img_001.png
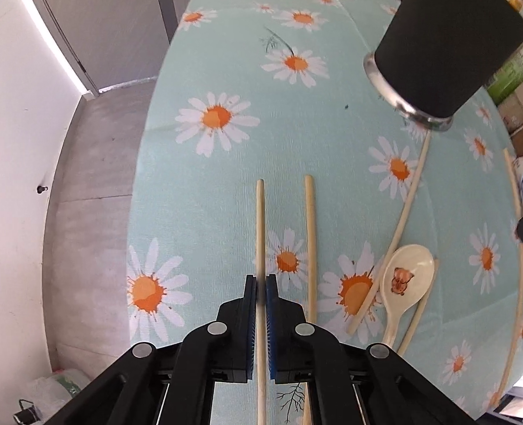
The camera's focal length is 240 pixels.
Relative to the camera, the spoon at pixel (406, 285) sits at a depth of 5.6 inches.
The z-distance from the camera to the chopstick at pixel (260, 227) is 5.7 inches.
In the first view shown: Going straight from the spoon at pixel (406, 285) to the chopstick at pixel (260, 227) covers 4.4 inches.
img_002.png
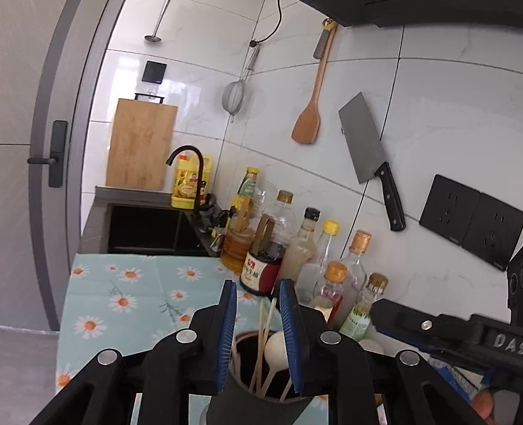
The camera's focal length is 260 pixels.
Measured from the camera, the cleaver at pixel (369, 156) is 18.4 inches away.
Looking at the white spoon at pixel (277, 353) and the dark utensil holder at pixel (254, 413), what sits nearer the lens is the dark utensil holder.
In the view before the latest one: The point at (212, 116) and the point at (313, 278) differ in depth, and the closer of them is the point at (313, 278).
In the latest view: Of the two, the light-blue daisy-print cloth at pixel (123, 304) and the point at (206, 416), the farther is the light-blue daisy-print cloth at pixel (123, 304).
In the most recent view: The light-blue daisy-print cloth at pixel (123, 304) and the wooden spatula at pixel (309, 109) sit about 24.7 inches from each other.
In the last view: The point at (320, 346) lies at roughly 2.9 inches from the camera.
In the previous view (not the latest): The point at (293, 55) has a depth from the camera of 7.8 inches.
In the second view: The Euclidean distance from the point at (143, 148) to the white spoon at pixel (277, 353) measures 37.8 inches.
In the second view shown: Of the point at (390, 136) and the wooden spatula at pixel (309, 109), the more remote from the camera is the wooden spatula at pixel (309, 109).
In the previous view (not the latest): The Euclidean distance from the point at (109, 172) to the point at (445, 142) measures 53.6 inches.
